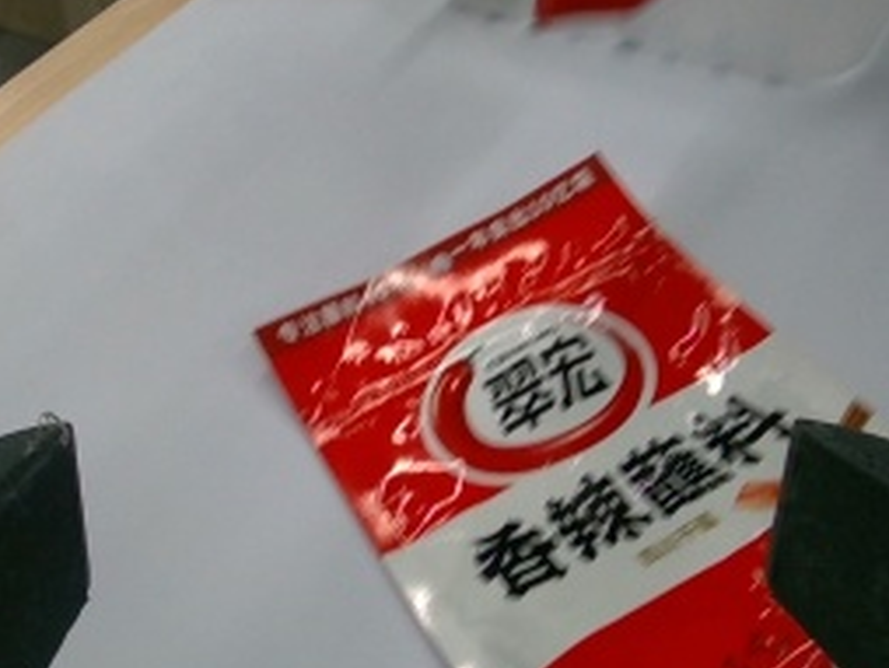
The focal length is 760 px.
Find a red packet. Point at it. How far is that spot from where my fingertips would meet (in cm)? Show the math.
Where the fingertips would meet: pixel (408, 459), depth ≈ 11.4 cm
Red packet: pixel (600, 498), depth ≈ 24.0 cm
Forward = object depth - fingertip depth = 24.0 - 11.4 = 12.6 cm
Right of the fingertips ≈ 7.1 cm
Down from the fingertips ≈ 2.1 cm
Distance = √(forward² + right² + down²) = √(12.6² + 7.1² + 2.1²) = 14.6 cm
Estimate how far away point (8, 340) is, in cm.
32.8
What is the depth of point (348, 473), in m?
0.263
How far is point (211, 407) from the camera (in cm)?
29.1
